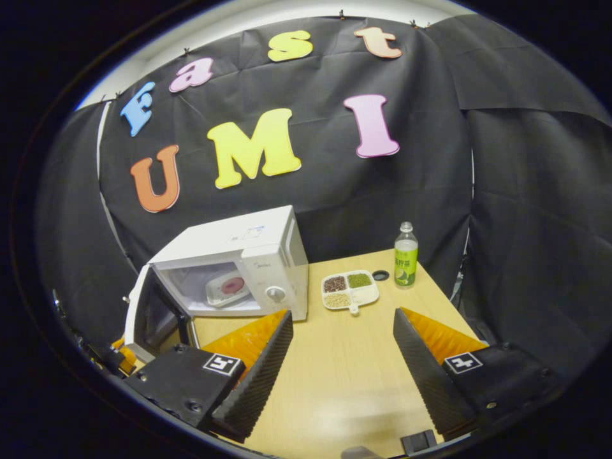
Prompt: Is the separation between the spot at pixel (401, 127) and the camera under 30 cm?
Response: no

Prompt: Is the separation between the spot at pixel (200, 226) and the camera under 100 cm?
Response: yes

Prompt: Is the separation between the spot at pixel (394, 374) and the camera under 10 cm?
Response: no

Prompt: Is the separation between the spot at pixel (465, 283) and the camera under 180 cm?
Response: yes

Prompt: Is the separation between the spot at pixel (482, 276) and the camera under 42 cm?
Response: no

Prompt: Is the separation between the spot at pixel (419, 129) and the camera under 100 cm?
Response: yes

